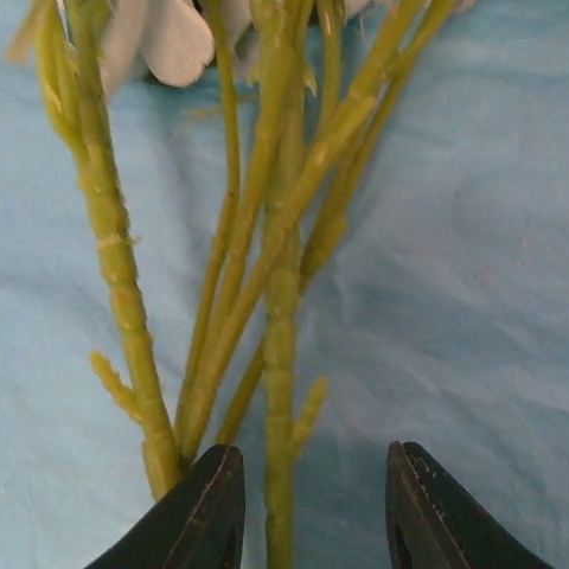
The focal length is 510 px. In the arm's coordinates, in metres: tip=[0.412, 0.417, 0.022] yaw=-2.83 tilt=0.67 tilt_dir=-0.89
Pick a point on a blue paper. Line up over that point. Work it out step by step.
Blue paper: pixel (558, 308)
Spot straight below the gripper: (328, 466)
Gap right in the picture ≈ 0.044 m
Gap up in the picture ≈ 0.029 m
Picture right, in the arm's axes = (cos(yaw), sin(yaw)) = (cos(-2.83), sin(-2.83)) = (-0.952, -0.307)
Picture up, in the arm's axes = (-sin(yaw), cos(yaw)) = (0.307, -0.952)
Move = gap right · picture right + gap up · picture up = 0.044 · (-0.952, -0.307) + 0.029 · (0.307, -0.952) = (-0.033, -0.041) m
Target = tip + move = (0.412, 0.417) + (-0.033, -0.041) = (0.379, 0.376) m
Distance to move = √((-0.033)² + (-0.041)²) = 0.053 m
Lined up already (within 0.02 m)? 0.053 ≥ 0.02, so no
